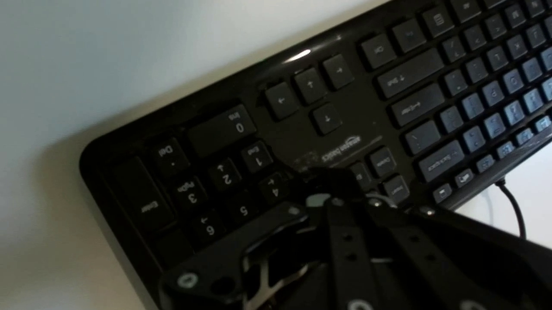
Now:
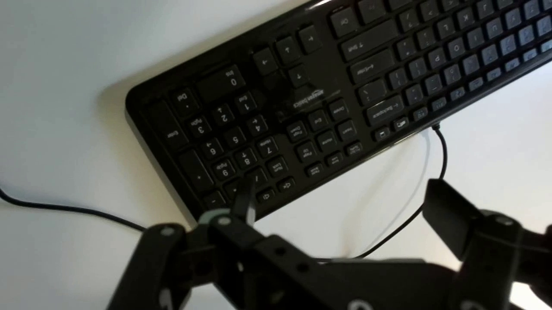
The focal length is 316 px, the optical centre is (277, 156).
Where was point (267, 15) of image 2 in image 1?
[279, 46]
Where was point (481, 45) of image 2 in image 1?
[539, 79]
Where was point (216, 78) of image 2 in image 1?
[215, 123]
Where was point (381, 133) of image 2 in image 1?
[441, 192]
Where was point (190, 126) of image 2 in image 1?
[176, 193]
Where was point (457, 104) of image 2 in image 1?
[524, 151]
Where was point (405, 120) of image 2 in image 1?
[468, 173]
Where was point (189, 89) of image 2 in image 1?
[176, 140]
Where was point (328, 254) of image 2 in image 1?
out of view
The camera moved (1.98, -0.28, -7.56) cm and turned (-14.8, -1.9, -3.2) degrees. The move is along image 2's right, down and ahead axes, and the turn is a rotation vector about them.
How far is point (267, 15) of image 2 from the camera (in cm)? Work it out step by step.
Match in image 1: (279, 46)
Lens distortion: small
With the camera's turn undone = (279, 46) rotated by (14.8, 1.9, 3.2) degrees = (300, -57)
Parallax in y = -57 − 15 = -72 px
Pixels from centre = -57 − 156 = -213 px
Depth = (focal length × move down − pixels from centre × move ahead) ÷ parallax = (316 × (-0.28) − (-213) × (-7.56)) ÷ (-72) = (-88.48 − 1610.28) ÷ (-72) = -1698.76 ÷ (-72) = 23.6 cm
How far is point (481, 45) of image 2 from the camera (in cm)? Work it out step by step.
Match in image 1: (539, 79)
Lens distortion: small
With the camera's turn undone = (539, 79) rotated by (14.8, 1.9, 3.2) degrees = (592, -2)
Parallax in x = 592 − 481 = 111 px
Pixels from centre = 592 − 277 = 315 px
Depth = (focal length × move right − pixels from centre × move ahead) ÷ parallax = (316 × 1.98 − 315 × (-7.56)) ÷ 111 = (625.68 − (-2381.4)) ÷ 111 = 3007.08 ÷ 111 = 27.1 cm
